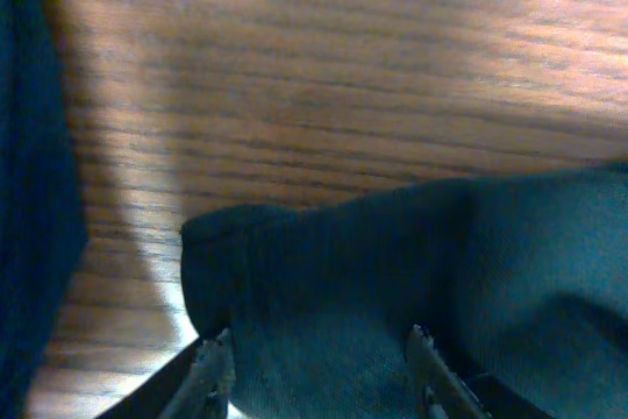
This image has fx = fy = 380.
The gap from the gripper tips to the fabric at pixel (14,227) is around 7.6 centimetres.
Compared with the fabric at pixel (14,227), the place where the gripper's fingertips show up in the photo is lower.
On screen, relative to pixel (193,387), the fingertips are higher.
